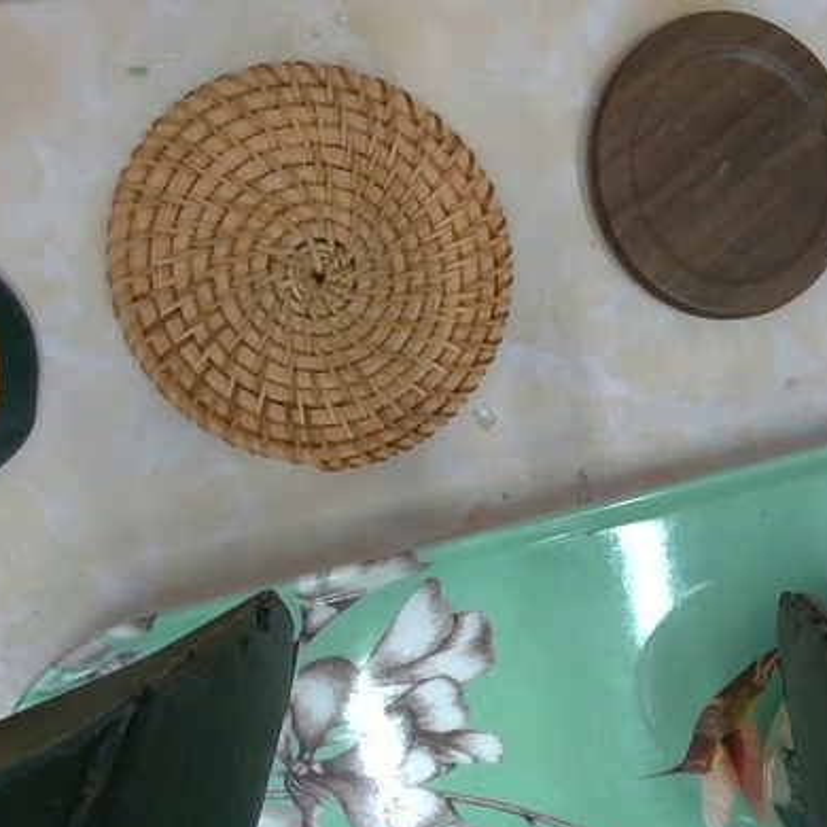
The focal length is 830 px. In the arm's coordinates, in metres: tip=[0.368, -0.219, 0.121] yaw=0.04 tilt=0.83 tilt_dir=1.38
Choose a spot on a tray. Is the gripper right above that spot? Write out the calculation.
Tray: at (478, 533)
Spot straight below the gripper: (461, 556)
Offset right in the picture ≈ 0.004 m
Offset up in the picture ≈ 0.007 m
Picture right, in the arm's axes = (cos(yaw), sin(yaw)) = (cos(0.04), sin(0.04)) = (0.999, 0.040)
Picture up, in the arm's axes = (-sin(yaw), cos(yaw)) = (-0.040, 0.999)
Move = offset right × picture right + offset up × picture up = 0.004 × (0.999, 0.040) + 0.007 × (-0.040, 0.999) = (0.004, 0.007) m
Target = tip + move = (0.368, -0.219) + (0.004, 0.007) = (0.372, -0.212) m
Distance to move = √(0.004² + 0.007²) = 0.008 m
Lined up (within 0.02 m)? 0.008 < 0.02, so yes
